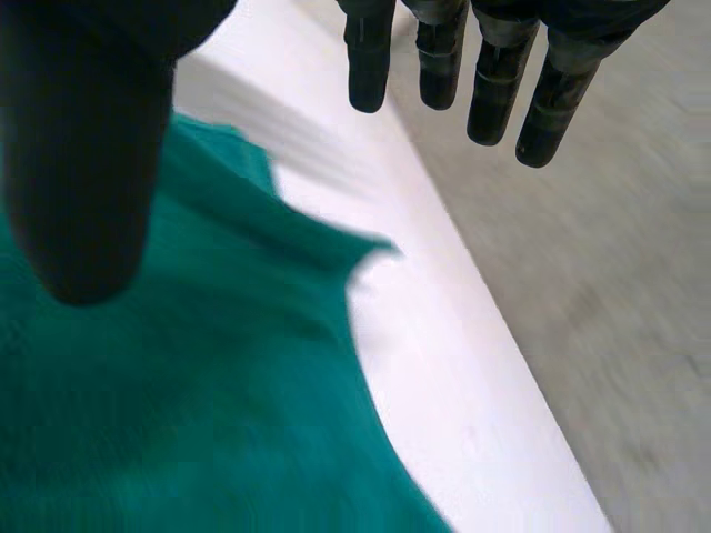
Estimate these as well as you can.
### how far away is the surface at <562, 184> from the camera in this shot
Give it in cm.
approximately 60.7 centimeters

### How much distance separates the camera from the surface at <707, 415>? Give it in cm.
approximately 47.2 centimeters

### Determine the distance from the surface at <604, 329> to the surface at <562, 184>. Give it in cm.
approximately 20.3 centimeters

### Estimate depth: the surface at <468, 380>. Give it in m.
approximately 0.441 meters

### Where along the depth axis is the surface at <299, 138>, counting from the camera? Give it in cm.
approximately 45.4 centimeters

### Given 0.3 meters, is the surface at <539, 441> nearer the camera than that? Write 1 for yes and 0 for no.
0

